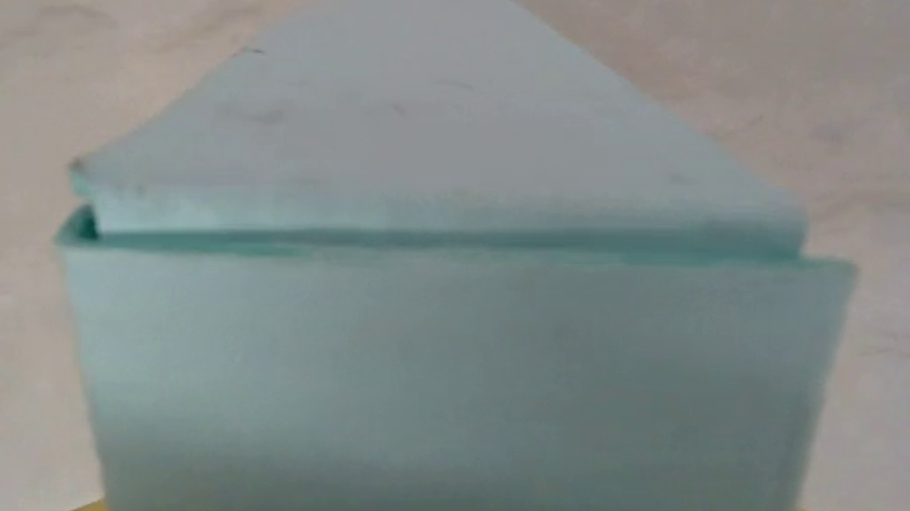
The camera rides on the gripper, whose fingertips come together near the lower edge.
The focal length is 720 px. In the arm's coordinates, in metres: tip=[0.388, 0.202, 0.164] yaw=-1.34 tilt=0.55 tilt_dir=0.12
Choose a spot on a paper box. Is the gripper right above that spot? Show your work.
Paper box: at (437, 382)
Spot straight below the gripper: (421, 490)
Error right in the picture ≈ -0.002 m
Error up in the picture ≈ 0.021 m
Picture right, in the arm's axes = (cos(yaw), sin(yaw)) = (cos(-1.34), sin(-1.34)) = (0.229, -0.973)
Picture up, in the arm's axes = (-sin(yaw), cos(yaw)) = (0.973, 0.229)
Move = error right · picture right + error up · picture up = -0.002 · (0.229, -0.973) + 0.021 · (0.973, 0.229) = (0.020, 0.007) m
Goal = tip + move = (0.388, 0.202) + (0.020, 0.007) = (0.408, 0.209) m
Length of the move = √(0.020² + 0.007²) = 0.021 m
Lined up (within 0.02 m)? 0.021 ≥ 0.02, so no
